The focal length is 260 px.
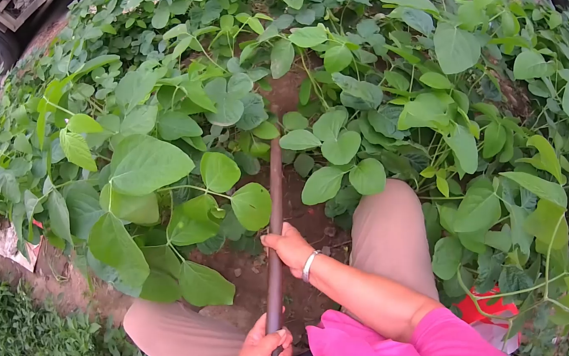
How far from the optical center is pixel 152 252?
13.17 inches

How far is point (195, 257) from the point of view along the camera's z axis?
0.832 meters

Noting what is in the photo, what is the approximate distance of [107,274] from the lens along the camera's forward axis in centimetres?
26.8

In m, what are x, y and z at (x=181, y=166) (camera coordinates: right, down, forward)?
(-0.118, -0.014, 0.283)

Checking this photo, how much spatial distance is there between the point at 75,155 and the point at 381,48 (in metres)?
0.762

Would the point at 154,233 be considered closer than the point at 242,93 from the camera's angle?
Yes

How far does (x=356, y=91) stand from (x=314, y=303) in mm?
635

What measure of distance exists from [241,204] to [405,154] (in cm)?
31.8

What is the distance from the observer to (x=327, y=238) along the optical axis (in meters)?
0.788

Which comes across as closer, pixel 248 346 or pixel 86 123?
pixel 86 123

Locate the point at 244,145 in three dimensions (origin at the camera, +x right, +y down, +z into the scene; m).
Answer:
(-0.093, -0.078, 0.600)

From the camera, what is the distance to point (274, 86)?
3.329 ft

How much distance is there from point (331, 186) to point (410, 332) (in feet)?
0.825

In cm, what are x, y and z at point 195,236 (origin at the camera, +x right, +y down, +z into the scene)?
(-12.0, 8.0, 32.8)

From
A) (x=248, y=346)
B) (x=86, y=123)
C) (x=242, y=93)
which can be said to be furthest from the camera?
(x=242, y=93)

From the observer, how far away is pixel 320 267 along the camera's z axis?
369 millimetres

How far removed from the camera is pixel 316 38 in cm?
48.9

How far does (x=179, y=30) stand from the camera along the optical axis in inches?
22.35

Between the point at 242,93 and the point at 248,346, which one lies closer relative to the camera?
the point at 248,346

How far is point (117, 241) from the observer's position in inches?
9.54

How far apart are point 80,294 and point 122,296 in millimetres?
307

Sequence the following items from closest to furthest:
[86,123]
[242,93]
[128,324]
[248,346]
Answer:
[86,123]
[248,346]
[128,324]
[242,93]

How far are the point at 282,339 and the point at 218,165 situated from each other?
0.266m
